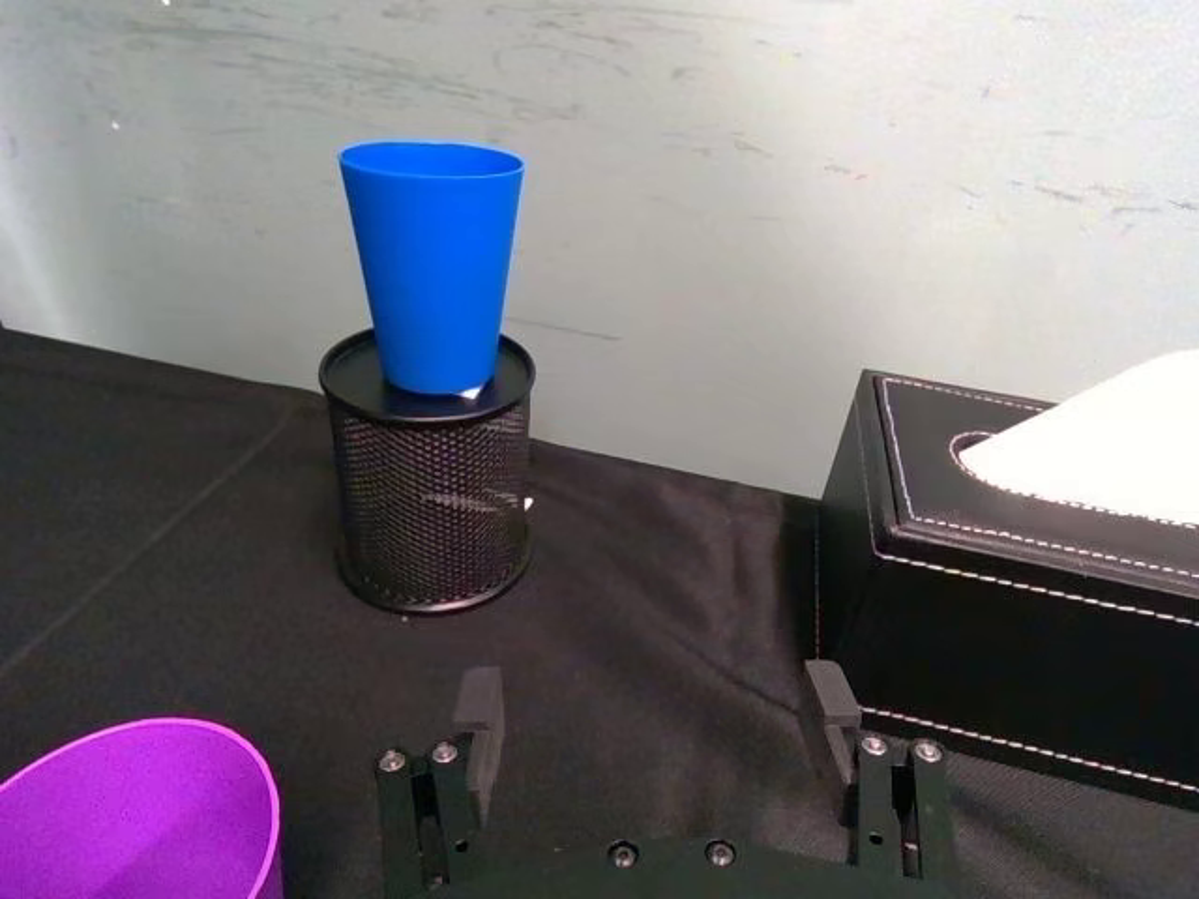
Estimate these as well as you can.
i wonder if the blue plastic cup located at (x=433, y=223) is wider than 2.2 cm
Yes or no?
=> yes
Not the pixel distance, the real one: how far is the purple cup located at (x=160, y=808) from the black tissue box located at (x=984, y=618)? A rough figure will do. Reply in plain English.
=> Just about 25 cm.
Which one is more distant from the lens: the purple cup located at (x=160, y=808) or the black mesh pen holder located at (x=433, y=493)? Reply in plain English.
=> Probably the black mesh pen holder.
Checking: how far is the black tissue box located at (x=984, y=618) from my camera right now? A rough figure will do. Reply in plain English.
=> Estimated at 24 cm.
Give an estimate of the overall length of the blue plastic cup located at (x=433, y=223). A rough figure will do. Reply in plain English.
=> 9 cm or so.
